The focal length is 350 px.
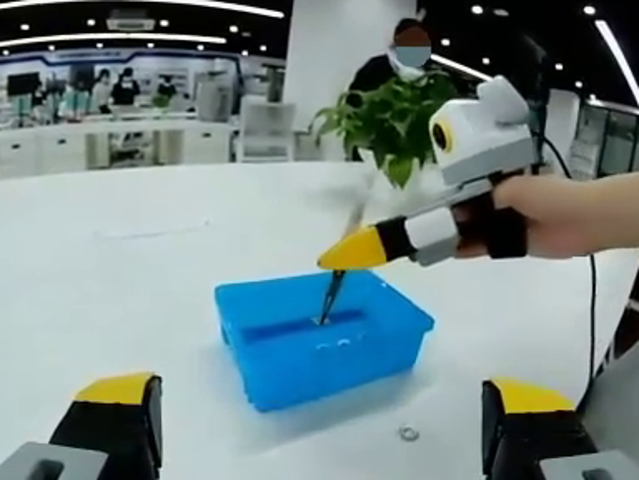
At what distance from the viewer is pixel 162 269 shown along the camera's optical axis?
0.435 m

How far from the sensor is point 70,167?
79.20 inches

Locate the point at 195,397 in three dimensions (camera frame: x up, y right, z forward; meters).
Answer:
(-0.126, -0.098, 0.248)

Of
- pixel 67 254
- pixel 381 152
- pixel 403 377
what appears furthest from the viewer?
pixel 381 152

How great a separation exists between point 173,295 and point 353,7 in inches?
123.78

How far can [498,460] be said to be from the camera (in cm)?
7.1

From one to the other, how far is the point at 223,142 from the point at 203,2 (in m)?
2.639

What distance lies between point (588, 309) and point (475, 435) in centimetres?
33.9

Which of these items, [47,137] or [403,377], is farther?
[47,137]

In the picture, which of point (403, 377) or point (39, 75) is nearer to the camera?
point (403, 377)

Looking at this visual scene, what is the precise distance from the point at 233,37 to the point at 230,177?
4393mm

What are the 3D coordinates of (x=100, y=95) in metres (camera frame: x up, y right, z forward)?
(1.972, -3.133, 3.978)

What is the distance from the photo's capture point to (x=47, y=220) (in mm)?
520

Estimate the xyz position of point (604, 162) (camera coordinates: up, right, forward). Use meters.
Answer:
(1.092, 4.412, 4.013)

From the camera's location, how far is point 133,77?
13.417 ft

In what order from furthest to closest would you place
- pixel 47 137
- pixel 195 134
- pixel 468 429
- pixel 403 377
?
pixel 195 134 > pixel 47 137 > pixel 403 377 > pixel 468 429

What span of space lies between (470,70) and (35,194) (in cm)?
504.2

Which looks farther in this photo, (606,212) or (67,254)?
(67,254)

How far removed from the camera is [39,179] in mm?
776

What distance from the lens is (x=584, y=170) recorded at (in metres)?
4.308

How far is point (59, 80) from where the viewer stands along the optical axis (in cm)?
364.9

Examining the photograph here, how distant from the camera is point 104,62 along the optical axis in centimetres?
385.0

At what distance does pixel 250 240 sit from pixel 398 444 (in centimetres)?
40.4
